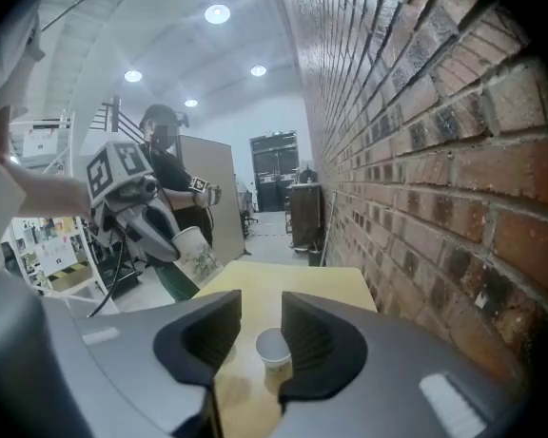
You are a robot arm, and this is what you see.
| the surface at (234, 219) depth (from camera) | 86 in |
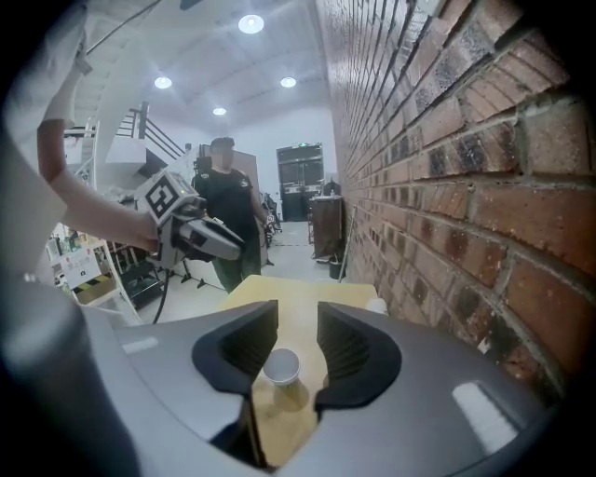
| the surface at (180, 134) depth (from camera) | 121 in |
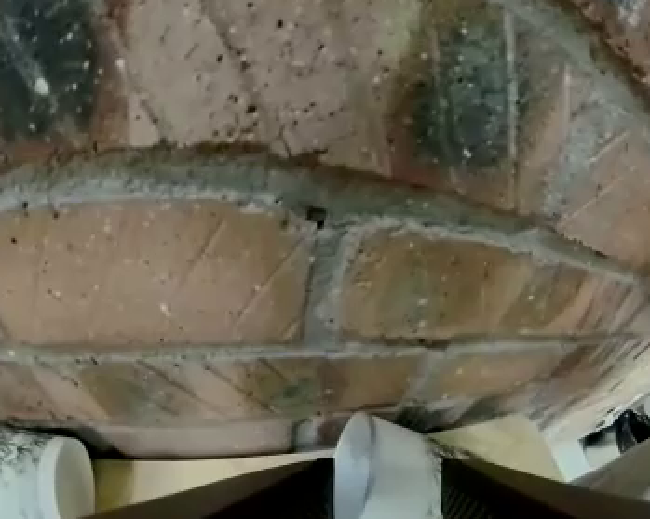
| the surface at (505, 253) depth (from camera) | 4 in |
